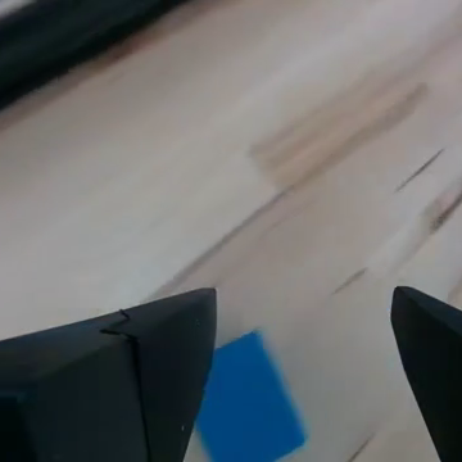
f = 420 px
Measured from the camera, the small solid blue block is 5.0 inches away.
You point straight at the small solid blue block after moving 0.6 inches to the left and 1.8 inches down.
